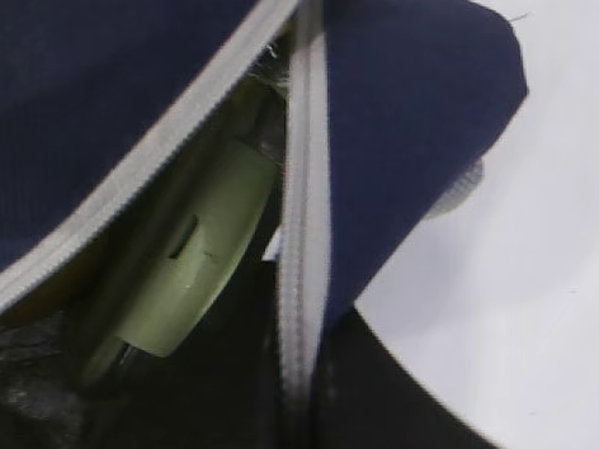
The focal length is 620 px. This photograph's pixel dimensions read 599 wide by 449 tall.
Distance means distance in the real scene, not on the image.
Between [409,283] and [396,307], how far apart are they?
0.016 meters

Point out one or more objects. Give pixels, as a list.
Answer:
- lunch box [192,258]

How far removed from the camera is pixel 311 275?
99 mm

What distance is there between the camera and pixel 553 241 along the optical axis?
399 millimetres

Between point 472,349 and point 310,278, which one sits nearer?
point 310,278

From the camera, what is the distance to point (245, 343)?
0.290 ft

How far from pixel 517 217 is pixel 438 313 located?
0.079m

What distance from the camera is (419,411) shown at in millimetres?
73

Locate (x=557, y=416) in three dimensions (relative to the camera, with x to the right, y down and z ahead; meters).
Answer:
(0.161, 0.119, 0.404)

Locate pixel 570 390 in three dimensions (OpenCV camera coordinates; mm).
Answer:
(170, 103, 405)

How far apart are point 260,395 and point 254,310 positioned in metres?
0.022

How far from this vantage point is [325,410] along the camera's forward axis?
0.074 meters

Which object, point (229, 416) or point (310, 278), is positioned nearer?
point (229, 416)

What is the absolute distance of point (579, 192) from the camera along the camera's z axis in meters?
0.401

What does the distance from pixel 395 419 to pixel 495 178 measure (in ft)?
1.118

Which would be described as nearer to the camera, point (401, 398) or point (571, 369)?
point (401, 398)

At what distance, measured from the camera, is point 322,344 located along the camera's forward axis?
88 mm

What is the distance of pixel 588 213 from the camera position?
403mm
